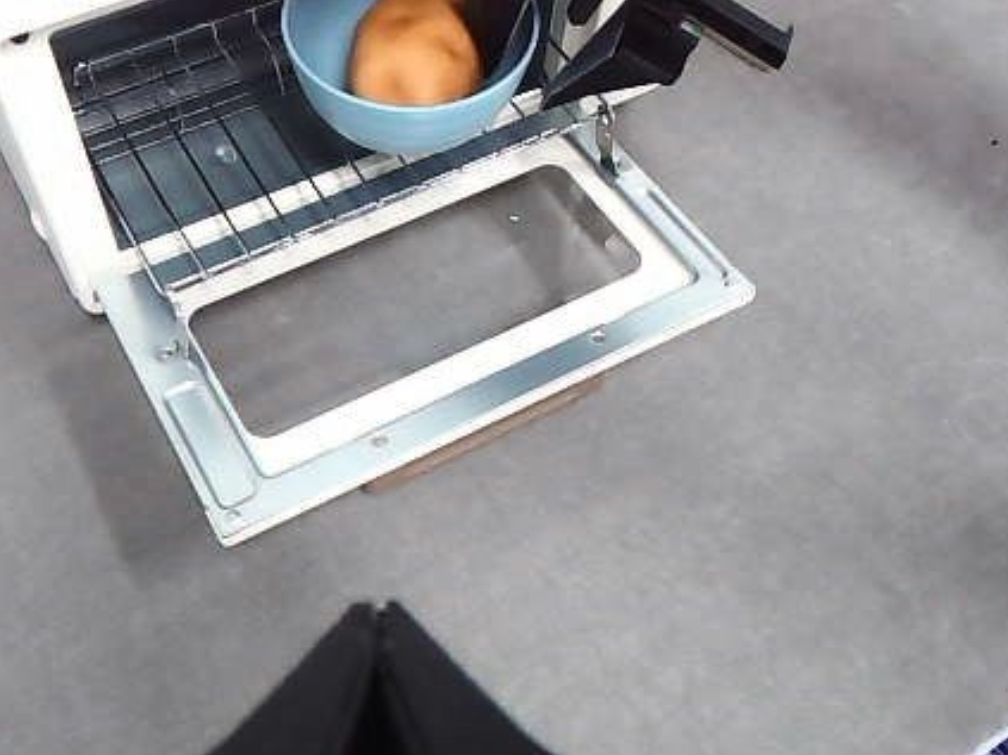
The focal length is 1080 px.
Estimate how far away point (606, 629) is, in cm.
49.3
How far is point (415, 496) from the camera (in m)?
0.529
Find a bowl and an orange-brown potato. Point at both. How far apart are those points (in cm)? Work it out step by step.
Bowl: at (382, 115), depth ≈ 49.8 cm
Orange-brown potato: at (418, 41), depth ≈ 50.6 cm
Gap in the image plane ≈ 4.0 cm
Depth gap = 50.6 - 49.8 = 0.8 cm
Total distance = √(gap in the image plane² + depth gap²) = √(4.0² + 0.8²) = 4.1 cm
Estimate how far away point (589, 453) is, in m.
0.541
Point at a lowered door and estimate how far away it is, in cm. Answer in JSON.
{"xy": [194, 384], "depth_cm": 50.9}
